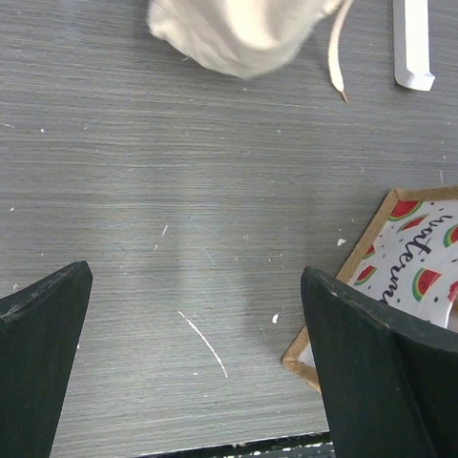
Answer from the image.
Prompt: how far till the fingertips are even with the canvas bag seen at (243, 38)
[A] 0.395 meters [B] 0.190 meters
Response: B

Prompt: How should I move, left or right, to get my gripper in line with the canvas bag seen at (243, 38)?
[A] left [B] right
Response: B

